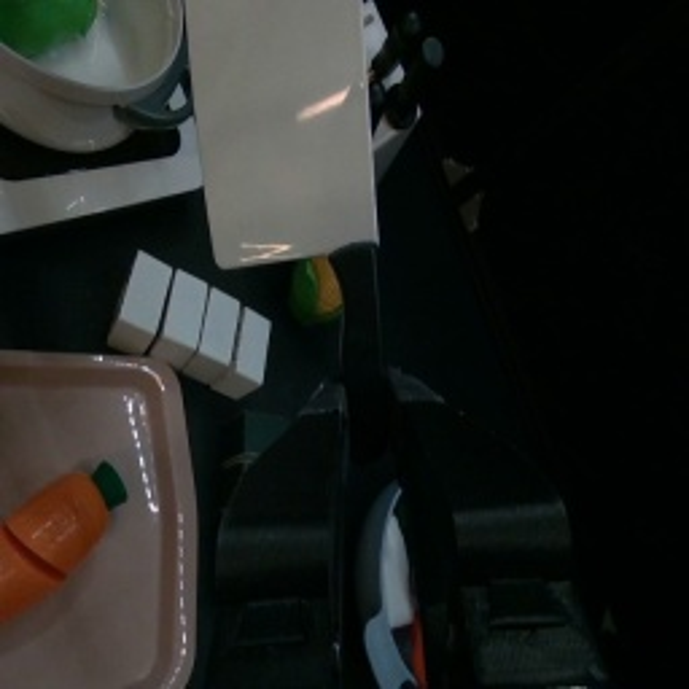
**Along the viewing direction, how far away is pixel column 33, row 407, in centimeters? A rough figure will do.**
About 23 centimeters from the camera.

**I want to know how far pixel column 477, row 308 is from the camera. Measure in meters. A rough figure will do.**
Pixel column 477, row 308 sits about 0.55 meters away.

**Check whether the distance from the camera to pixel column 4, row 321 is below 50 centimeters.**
yes

